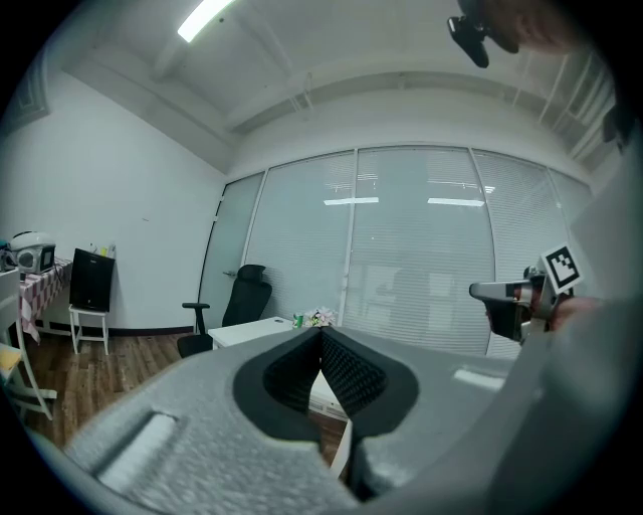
<question>Give the depth of the table at (263,330) relative to the camera. In feet, please. Leave out the unit.</question>
<answer>2.8</answer>
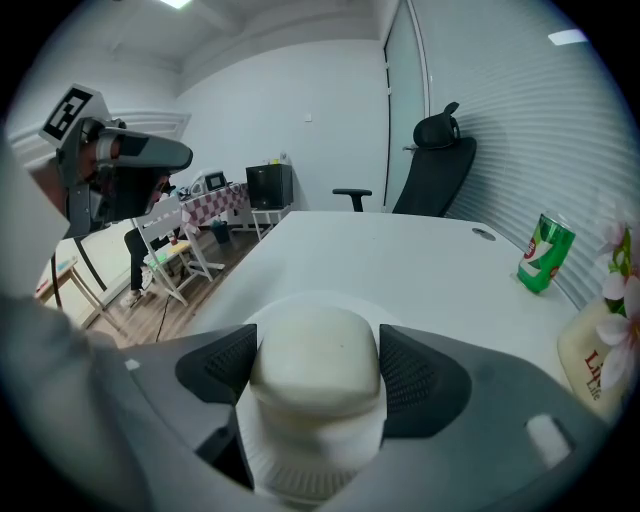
<question>Give the depth of the food at (314,359) relative to the camera. In feet, please. Leave out the unit.</question>
<answer>0.2</answer>
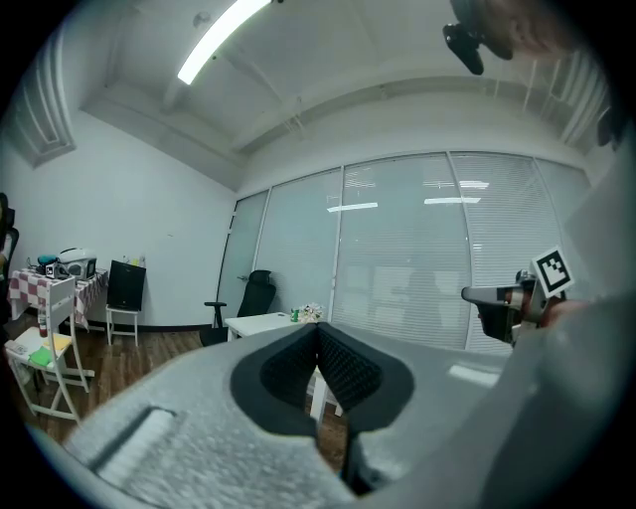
<question>Give the depth of the table at (261,323) relative to the camera. In feet, please. Leave out the unit.</question>
<answer>3.3</answer>
